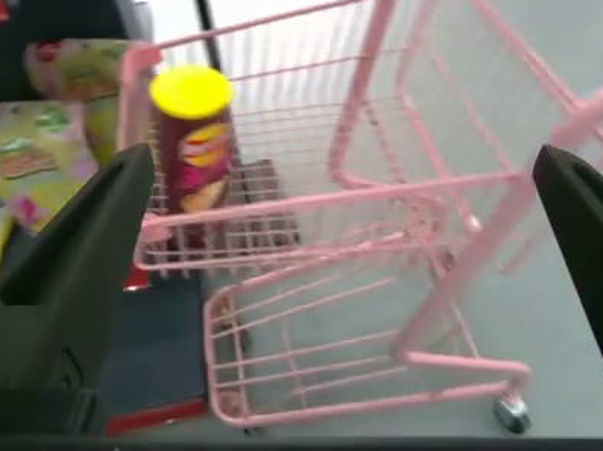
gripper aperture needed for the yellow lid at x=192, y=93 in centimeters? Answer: It's about 7.0 cm across.
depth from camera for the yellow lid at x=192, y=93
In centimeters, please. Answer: 43.6 cm, roughly.
